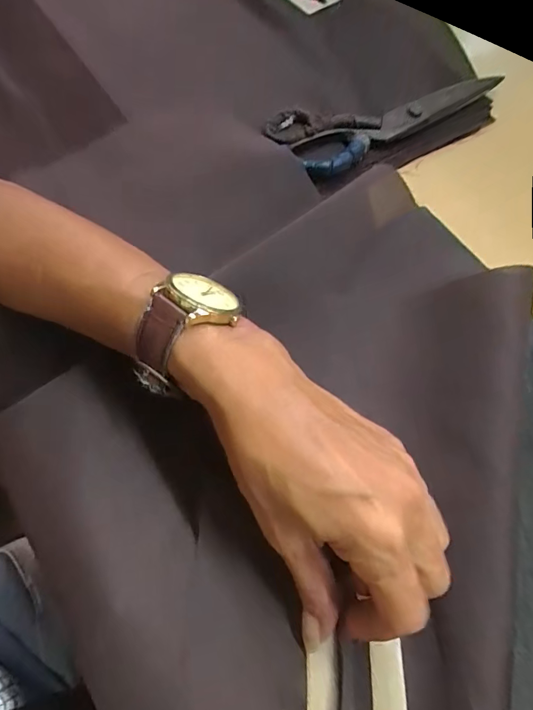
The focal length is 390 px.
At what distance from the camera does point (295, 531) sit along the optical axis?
148mm

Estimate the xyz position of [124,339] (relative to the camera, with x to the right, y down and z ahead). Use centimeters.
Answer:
(-6.6, -0.7, 18.2)

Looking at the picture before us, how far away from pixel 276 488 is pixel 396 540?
1.75 inches

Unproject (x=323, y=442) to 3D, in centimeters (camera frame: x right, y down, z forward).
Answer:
(2.1, 3.3, 14.8)

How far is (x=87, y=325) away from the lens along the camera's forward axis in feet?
0.645

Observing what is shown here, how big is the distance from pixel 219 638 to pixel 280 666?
0.029 metres

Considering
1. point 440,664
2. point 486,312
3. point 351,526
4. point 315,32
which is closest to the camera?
point 351,526

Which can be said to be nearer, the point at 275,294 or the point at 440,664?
the point at 440,664

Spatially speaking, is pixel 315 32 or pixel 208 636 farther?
pixel 315 32

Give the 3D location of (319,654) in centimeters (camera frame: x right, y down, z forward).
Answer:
(2.3, 12.9, 16.9)

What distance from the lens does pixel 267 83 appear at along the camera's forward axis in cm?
34.8

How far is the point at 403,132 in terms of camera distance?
1.034ft

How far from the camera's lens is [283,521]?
0.148 metres

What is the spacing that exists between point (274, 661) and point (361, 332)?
0.167 meters

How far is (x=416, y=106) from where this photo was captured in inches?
12.64

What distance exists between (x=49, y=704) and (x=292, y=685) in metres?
0.182

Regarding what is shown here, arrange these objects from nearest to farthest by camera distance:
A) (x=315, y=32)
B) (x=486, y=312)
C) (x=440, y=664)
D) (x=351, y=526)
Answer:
(x=351, y=526)
(x=440, y=664)
(x=486, y=312)
(x=315, y=32)

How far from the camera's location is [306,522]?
0.141 m

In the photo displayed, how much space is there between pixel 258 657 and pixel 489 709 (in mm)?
92

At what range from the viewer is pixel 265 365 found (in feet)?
0.536

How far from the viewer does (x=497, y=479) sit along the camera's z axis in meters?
0.178

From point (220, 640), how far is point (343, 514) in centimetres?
9.7

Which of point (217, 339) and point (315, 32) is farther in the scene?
point (315, 32)
